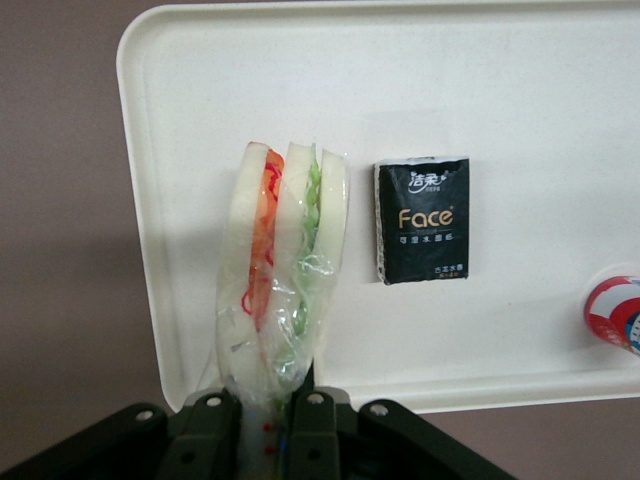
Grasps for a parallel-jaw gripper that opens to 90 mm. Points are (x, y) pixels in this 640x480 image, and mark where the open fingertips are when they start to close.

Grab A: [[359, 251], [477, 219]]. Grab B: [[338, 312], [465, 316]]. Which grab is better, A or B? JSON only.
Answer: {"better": "A", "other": "misses"}

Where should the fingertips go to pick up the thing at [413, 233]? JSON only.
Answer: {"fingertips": [[358, 224], [475, 214]]}

